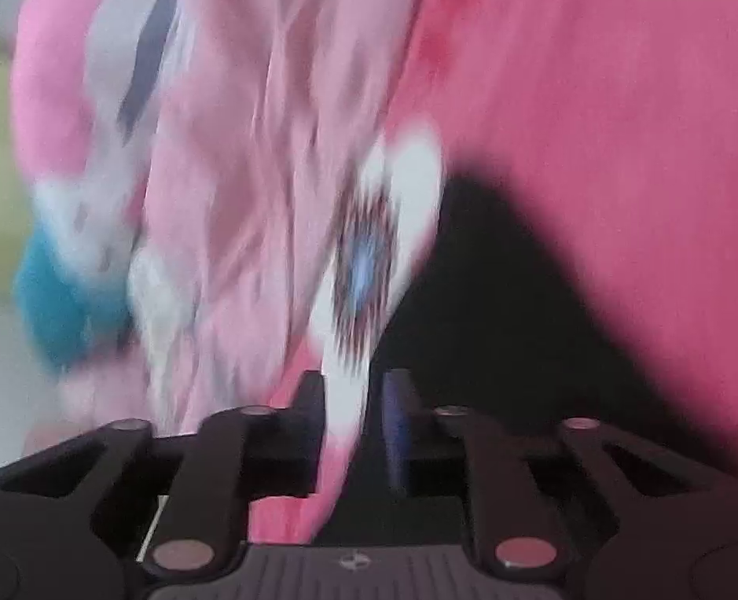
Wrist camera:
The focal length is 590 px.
the point at [370, 14] distance to camera: 39.2 cm
range to the point at [596, 441]: 9.0 cm
range to the point at [137, 397]: 103.0 cm
